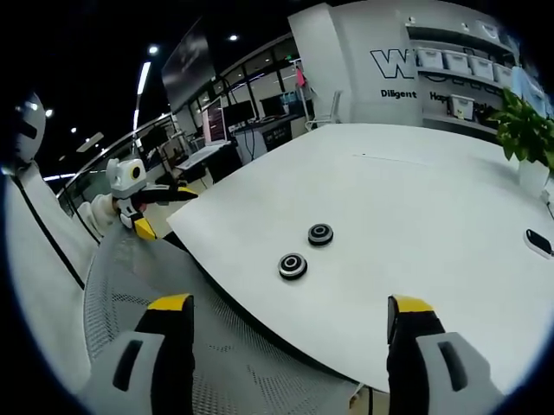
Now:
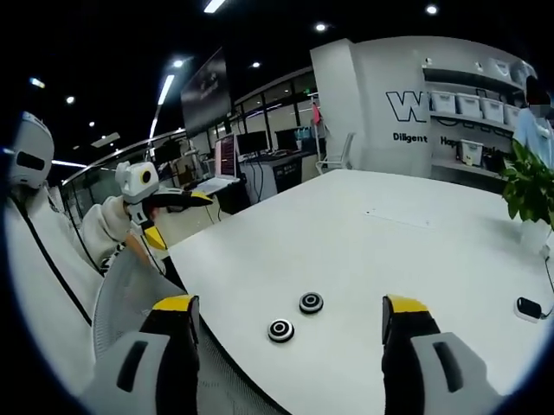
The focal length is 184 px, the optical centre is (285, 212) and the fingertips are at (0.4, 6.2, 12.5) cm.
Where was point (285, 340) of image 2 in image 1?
[298, 276]
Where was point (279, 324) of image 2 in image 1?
[290, 259]
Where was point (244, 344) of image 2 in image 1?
[254, 288]
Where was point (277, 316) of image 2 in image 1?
[287, 252]
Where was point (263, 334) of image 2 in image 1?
[273, 271]
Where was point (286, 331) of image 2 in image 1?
[299, 265]
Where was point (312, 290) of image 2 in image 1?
[320, 223]
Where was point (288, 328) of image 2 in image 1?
[300, 262]
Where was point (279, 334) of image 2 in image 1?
[291, 269]
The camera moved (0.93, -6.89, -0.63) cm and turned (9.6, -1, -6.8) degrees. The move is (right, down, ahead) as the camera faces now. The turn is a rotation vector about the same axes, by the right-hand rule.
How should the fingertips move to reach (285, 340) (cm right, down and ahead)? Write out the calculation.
Same point in image 1: (298, 276)
Lens distortion: too large to triangulate
Depth ~ 24.4 cm
Right of the camera ~ 0.1 cm
Down from the camera ~ 20.5 cm
From the fingertips = (right, down, depth) - fingertips = (0.1, 20.5, 24.4) - (0.4, 6.2, 12.5) = (-0.3, 14.3, 11.9) cm
Between the fingers? no
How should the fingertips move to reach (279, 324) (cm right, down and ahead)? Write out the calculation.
Same point in image 1: (290, 259)
Lens distortion: too large to triangulate
Depth ~ 26.3 cm
Right of the camera ~ -1.0 cm
Down from the camera ~ 18.5 cm
From the fingertips = (right, down, depth) - fingertips = (-1.0, 18.5, 26.3) - (0.4, 6.2, 12.5) = (-1.4, 12.3, 13.8) cm
Between the fingers? no
